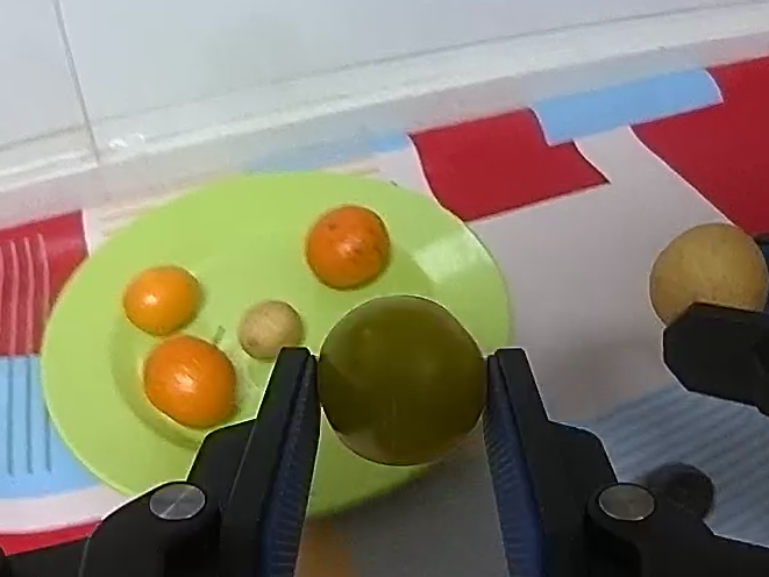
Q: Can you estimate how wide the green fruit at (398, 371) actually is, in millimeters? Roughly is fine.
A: 28mm
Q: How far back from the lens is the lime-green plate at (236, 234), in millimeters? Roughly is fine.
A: 375mm
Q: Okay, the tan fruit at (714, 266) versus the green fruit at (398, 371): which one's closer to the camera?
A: the green fruit
